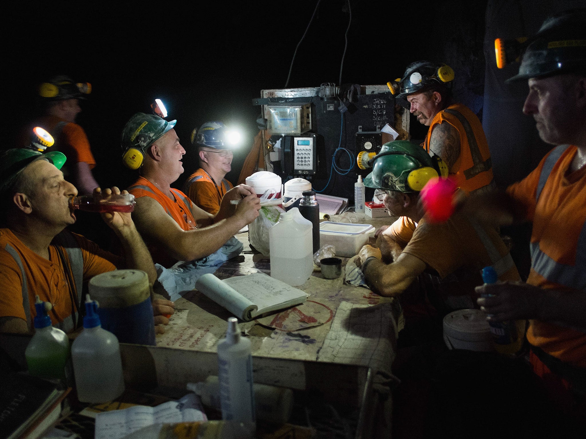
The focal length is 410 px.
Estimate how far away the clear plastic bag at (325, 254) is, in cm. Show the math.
Edges: (313, 268), (335, 247)
Physical span ≈ 20.1 cm
Span in pixels = √((335 − 313)² + (268 − 247)²) = 30 px
Depth = focal length × physical span / span in pixels = 410 × 20.1 / 30 = 274.7 cm
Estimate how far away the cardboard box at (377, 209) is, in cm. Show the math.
Edges: (364, 210), (387, 210)
Physical span ≈ 23.1 cm
Span in pixels = 387 − 364 = 23 px
Depth = focal length × physical span / span in pixels = 410 × 23.1 / 23 = 411.8 cm
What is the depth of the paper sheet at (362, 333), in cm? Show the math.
Edges: (318, 353), (395, 353)
Physical span ≈ 33.5 cm
Span in pixels = 395 − 318 = 77 px
Depth = focal length × physical span / span in pixels = 410 × 33.5 / 77 = 178.4 cm
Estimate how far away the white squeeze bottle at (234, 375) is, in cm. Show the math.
Edges: (232, 317), (238, 421)
Physical span ≈ 27.3 cm
Span in pixels = √((238 − 232)² + (421 − 317)²) = 104 px
Depth = focal length × physical span / span in pixels = 410 × 27.3 / 104 = 107.6 cm
